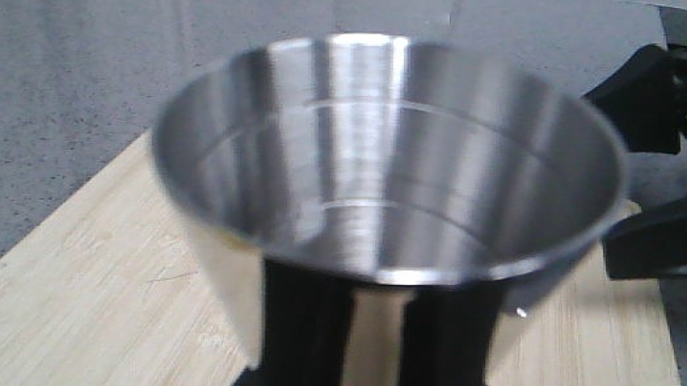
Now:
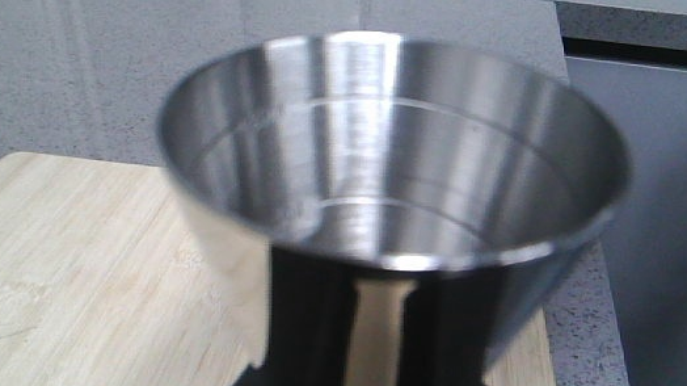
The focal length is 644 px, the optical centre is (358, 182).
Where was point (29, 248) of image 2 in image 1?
hidden
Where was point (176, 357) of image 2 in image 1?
hidden
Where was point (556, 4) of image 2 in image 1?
[659, 9]
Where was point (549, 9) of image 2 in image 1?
[653, 14]
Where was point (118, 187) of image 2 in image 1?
hidden
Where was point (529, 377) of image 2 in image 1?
[650, 354]
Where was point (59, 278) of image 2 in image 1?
hidden
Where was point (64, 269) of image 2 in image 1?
hidden
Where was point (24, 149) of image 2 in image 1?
hidden
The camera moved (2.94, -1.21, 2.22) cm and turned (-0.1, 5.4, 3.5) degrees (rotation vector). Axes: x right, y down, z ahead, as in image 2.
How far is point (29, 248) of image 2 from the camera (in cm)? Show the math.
Match in image 1: hidden, so can't triangulate
Depth by eye ≈ 28.6 cm
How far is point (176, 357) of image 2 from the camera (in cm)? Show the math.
Match in image 1: hidden, so can't triangulate
Depth by eye ≈ 23.8 cm
